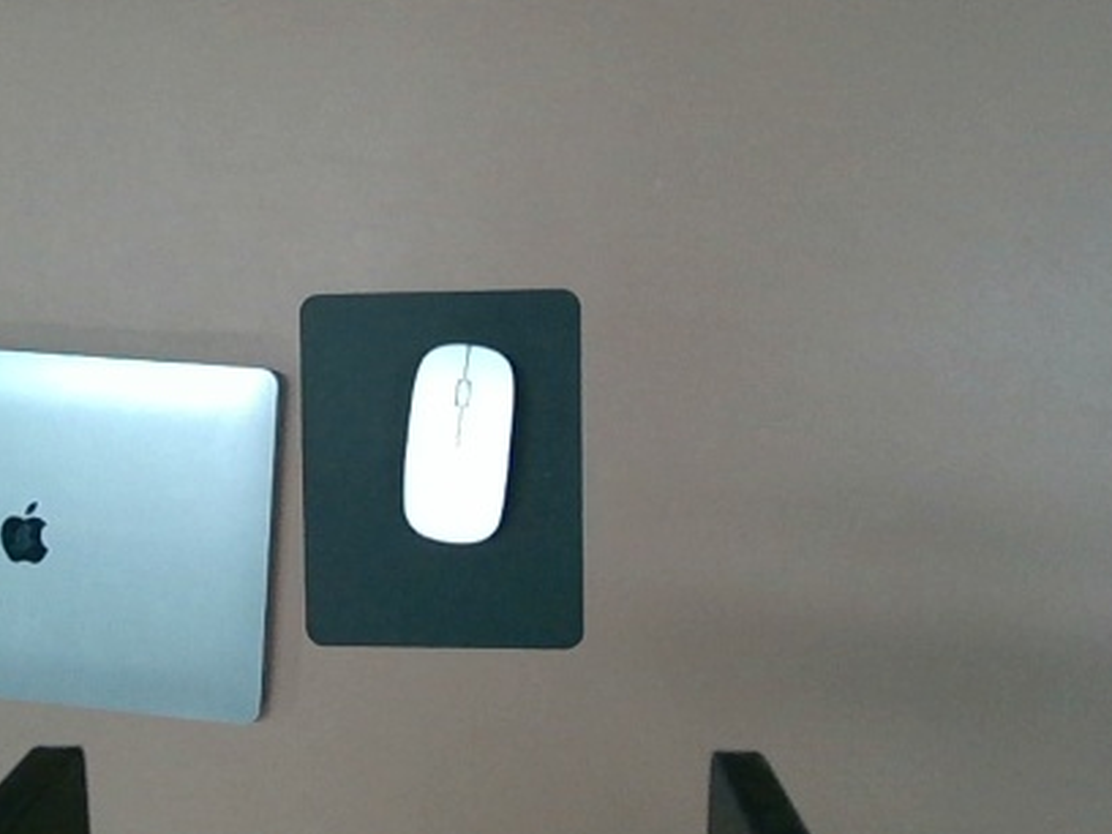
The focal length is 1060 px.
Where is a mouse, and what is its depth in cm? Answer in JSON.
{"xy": [464, 388], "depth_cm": 60.0}
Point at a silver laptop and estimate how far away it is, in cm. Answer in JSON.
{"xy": [23, 524], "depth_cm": 63.4}
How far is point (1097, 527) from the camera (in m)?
0.59
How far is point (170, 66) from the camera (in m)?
0.62
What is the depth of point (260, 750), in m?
0.64
